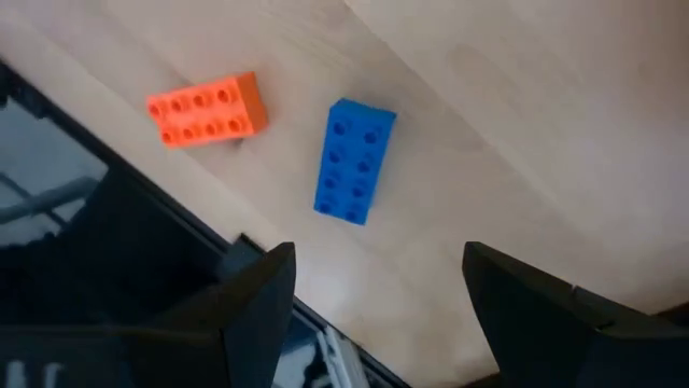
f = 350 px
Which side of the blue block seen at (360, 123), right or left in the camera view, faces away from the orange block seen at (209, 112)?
Right
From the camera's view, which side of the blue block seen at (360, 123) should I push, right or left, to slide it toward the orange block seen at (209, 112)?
Right
